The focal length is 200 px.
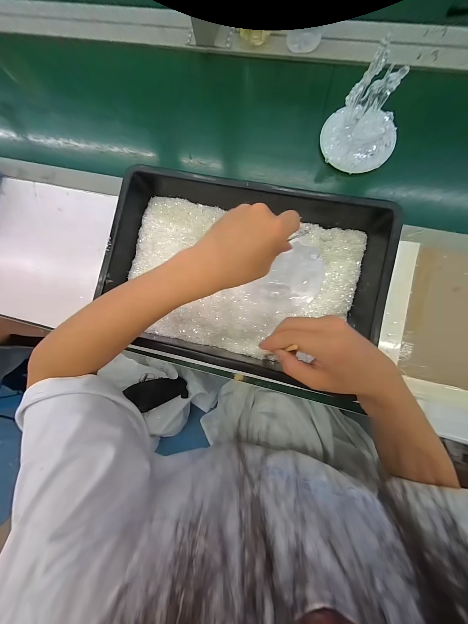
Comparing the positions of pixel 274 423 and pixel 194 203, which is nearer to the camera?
pixel 194 203

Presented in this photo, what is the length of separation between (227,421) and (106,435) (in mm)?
285

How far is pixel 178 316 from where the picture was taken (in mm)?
351

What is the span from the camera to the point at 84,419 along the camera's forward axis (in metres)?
0.22

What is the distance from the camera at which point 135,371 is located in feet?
2.46

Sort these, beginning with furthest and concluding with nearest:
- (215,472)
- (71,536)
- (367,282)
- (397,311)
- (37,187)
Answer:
(37,187)
(397,311)
(367,282)
(215,472)
(71,536)

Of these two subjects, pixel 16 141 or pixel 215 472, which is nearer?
pixel 215 472

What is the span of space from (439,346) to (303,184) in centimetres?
49.8

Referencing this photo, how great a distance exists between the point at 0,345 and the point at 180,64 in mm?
799

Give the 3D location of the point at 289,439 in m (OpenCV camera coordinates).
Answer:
(0.111, 0.253, 0.407)

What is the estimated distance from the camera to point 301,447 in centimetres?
39.4

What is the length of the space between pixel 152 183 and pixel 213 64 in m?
0.34

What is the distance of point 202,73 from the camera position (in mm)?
453

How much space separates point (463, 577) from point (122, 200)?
2.155 feet

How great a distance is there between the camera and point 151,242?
360 millimetres

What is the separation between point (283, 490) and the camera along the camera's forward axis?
0.27 m

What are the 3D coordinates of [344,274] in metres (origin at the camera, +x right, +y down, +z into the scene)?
(0.176, -0.060, 0.326)

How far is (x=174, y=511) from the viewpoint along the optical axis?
0.22m

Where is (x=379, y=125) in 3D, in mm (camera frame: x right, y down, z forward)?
(250, -321, 352)

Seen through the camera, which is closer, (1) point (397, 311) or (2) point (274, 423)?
(1) point (397, 311)

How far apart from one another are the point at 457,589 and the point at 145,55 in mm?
1002

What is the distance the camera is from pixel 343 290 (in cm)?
32.7

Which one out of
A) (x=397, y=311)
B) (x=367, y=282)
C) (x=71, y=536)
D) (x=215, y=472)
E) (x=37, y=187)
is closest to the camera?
(x=71, y=536)
